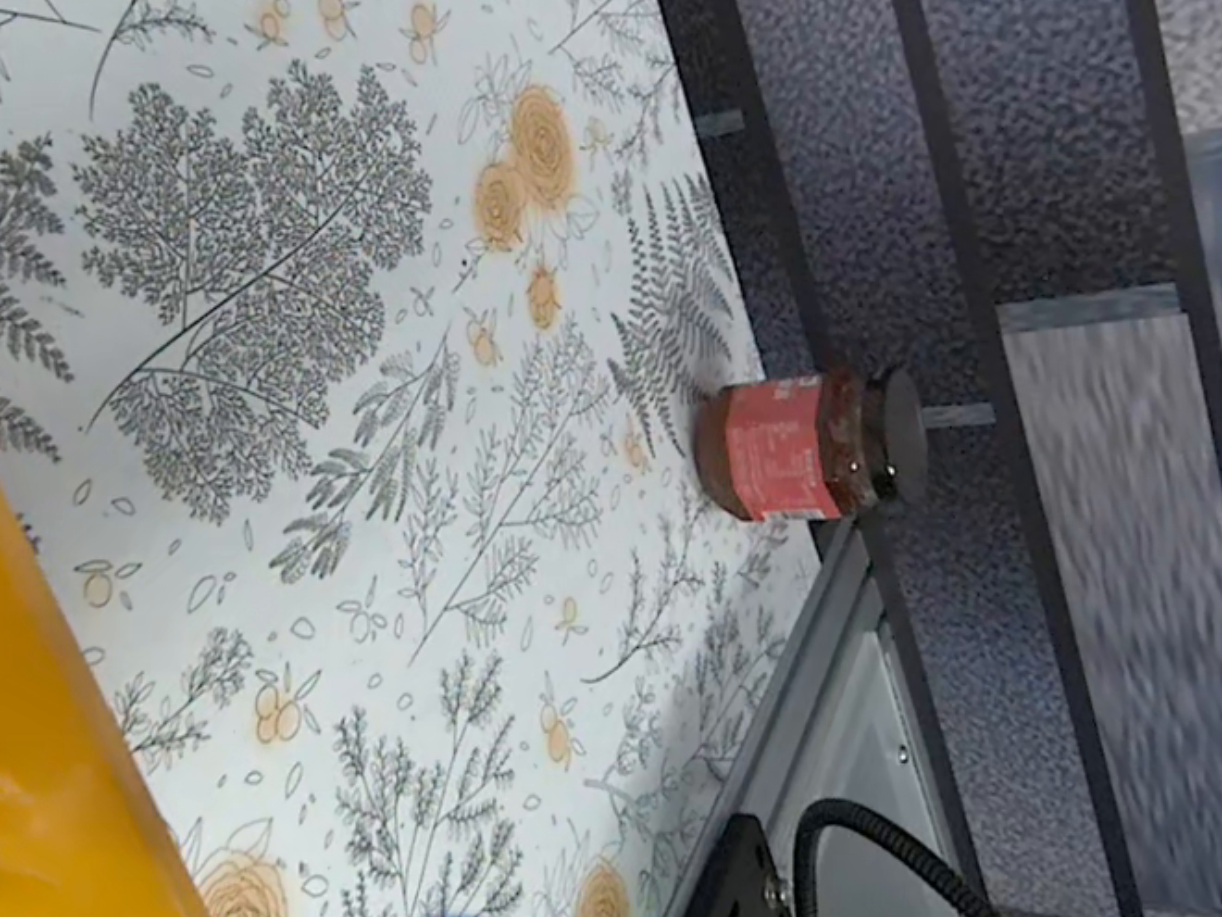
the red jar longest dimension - 0.093 m
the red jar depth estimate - 0.507 m
